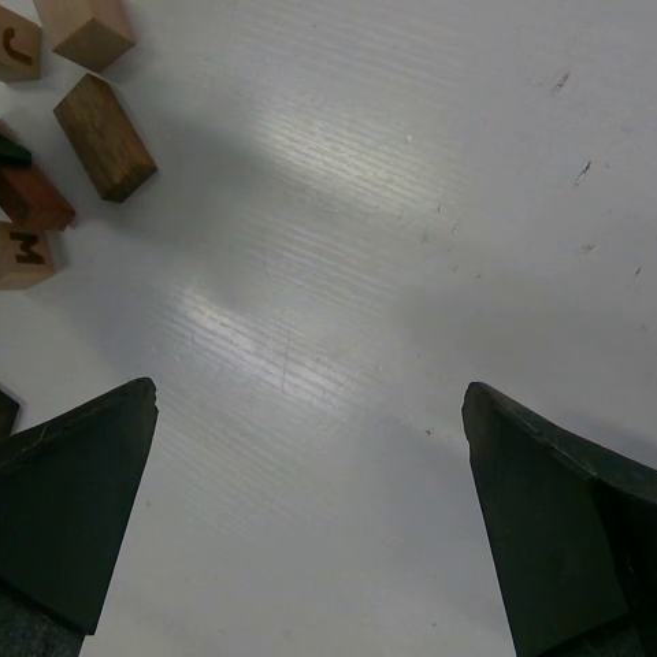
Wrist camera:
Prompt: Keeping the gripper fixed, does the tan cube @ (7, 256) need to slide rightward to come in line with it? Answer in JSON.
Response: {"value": true}

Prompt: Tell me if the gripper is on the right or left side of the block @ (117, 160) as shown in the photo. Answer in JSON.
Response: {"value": "right"}

